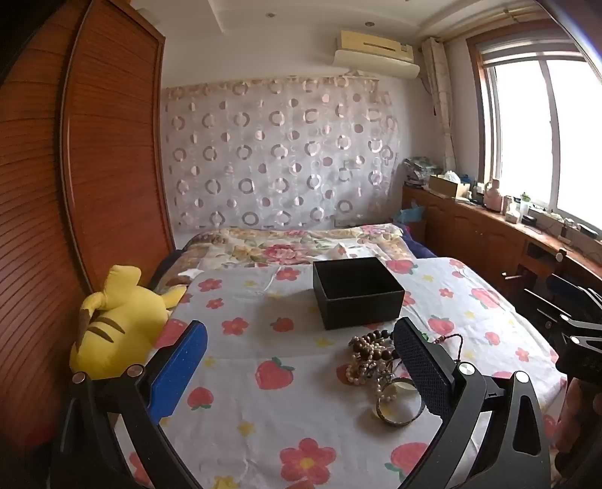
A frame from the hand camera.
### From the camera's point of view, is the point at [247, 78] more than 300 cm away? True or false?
False.

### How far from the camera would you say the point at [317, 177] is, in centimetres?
209.4 cm.

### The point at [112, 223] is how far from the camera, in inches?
27.1 in.

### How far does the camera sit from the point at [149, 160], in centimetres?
94.8 cm.

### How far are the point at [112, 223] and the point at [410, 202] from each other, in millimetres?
2346 mm.

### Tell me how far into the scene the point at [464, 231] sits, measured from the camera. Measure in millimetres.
1402 mm.

